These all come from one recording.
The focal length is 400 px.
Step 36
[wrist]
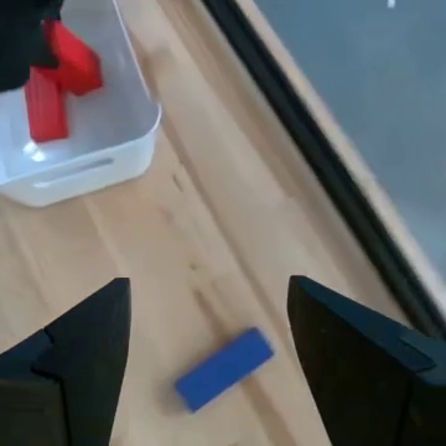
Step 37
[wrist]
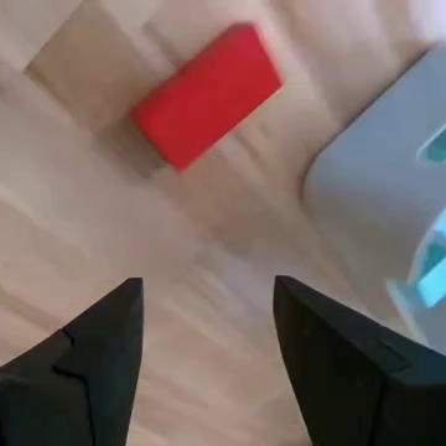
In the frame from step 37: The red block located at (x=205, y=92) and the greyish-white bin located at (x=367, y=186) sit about 3 inches from each other.
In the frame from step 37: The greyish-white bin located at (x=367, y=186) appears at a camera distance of 7 inches.
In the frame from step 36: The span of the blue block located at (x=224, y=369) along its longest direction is 3 inches.
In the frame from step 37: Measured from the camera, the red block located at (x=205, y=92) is 6 inches away.
